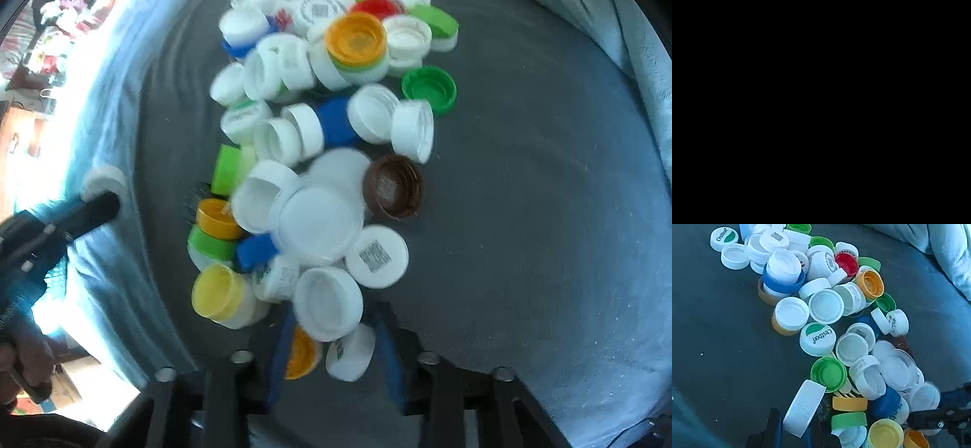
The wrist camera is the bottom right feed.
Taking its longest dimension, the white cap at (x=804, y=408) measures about 2.9 centimetres.
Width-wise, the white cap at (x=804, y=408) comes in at 1.3 centimetres.
